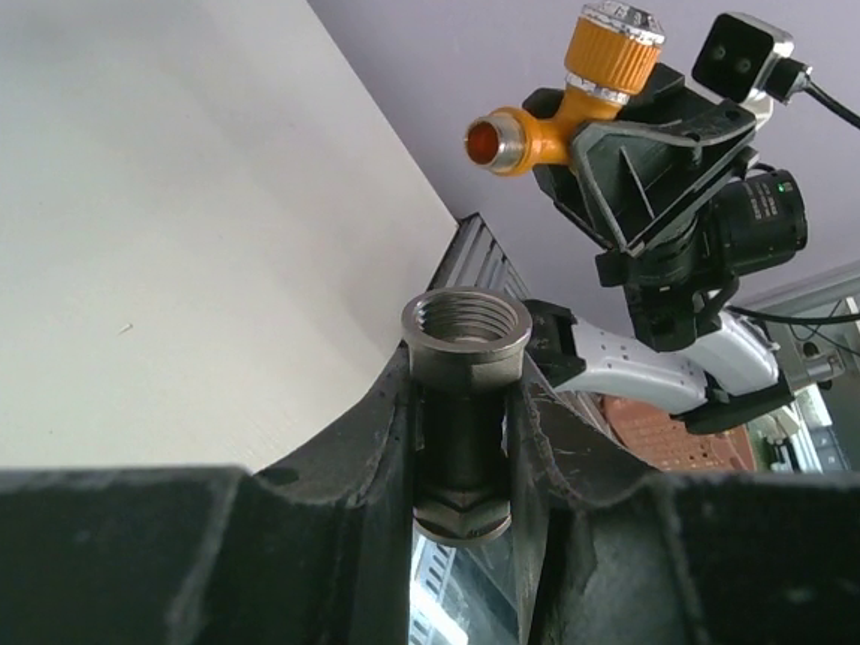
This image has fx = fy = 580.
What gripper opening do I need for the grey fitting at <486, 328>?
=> The grey fitting at <486, 328> is roughly 23 mm across.
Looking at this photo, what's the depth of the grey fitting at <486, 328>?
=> The estimated depth of the grey fitting at <486, 328> from the camera is 122 mm.
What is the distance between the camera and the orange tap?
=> The camera is separated from the orange tap by 241 mm.
